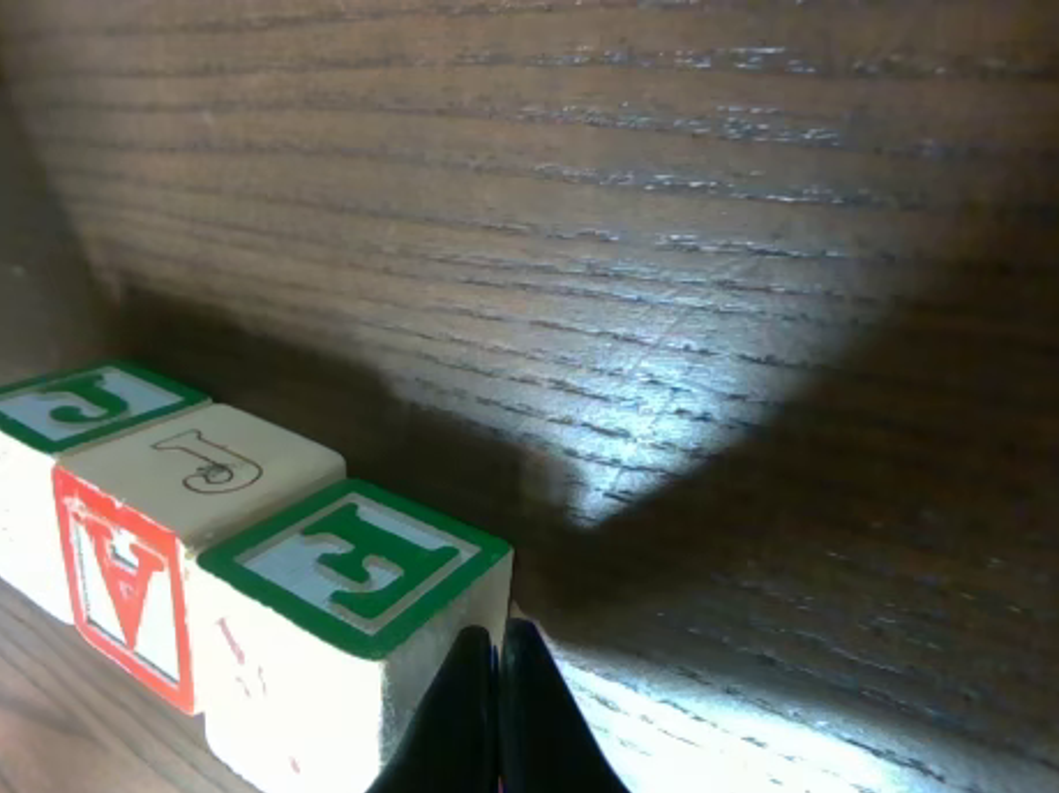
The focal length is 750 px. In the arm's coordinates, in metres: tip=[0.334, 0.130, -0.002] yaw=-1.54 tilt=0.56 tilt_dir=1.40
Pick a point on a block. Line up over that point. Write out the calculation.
Block: at (342, 588)
Spot straight below the gripper: (525, 639)
Error right in the picture ≈ -0.013 m
Error up in the picture ≈ 0.015 m
Picture right, in the arm's axes = (cos(yaw), sin(yaw)) = (cos(-1.54), sin(-1.54)) = (0.031, -1.000)
Picture up, in the arm's axes = (-sin(yaw), cos(yaw)) = (1.000, 0.031)
Move = error right × picture right + error up × picture up = -0.013 × (0.031, -1.000) + 0.015 × (1.000, 0.031) = (0.015, 0.013) m
Target = tip + move = (0.334, 0.130) + (0.015, 0.013) = (0.349, 0.143) m
Distance to move = √(0.015² + 0.013²) = 0.01985 m
Lined up to begin with (within 0.02 m)? 0.01985 < 0.02, so yes
